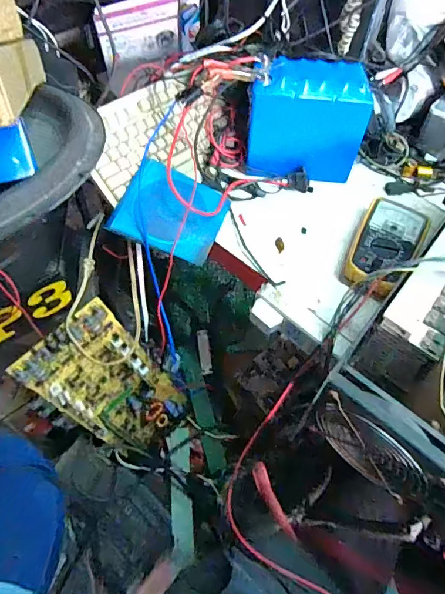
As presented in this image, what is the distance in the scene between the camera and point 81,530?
2.500 ft

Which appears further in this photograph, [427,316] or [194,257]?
[194,257]

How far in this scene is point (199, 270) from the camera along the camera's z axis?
93.5 cm

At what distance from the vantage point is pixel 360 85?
1.896ft

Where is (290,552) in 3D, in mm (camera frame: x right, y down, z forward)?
(84, 298, 548)

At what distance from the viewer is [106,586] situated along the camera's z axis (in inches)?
28.93

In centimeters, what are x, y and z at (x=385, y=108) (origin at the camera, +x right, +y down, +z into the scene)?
(28.5, -32.7, 67.1)

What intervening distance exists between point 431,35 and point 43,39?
0.646 metres

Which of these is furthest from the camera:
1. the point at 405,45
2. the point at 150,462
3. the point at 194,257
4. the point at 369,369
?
the point at 150,462

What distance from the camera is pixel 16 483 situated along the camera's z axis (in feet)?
2.239

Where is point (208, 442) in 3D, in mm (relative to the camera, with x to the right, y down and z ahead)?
(-24, 277, 877)

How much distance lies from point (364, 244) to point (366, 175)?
20.4 centimetres

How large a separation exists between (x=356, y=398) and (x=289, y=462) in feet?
1.236

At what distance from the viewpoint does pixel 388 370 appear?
0.485 metres

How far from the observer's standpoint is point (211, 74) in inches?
21.60

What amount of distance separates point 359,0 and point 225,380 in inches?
29.44

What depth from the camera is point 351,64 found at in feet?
1.969

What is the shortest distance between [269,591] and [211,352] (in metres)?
0.441

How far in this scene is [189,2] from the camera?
2.467ft

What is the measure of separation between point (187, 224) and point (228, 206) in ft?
0.249

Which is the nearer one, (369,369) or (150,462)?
(369,369)

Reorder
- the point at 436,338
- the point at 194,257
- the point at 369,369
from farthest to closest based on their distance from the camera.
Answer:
the point at 194,257 > the point at 369,369 > the point at 436,338

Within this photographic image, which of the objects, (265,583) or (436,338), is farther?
(265,583)
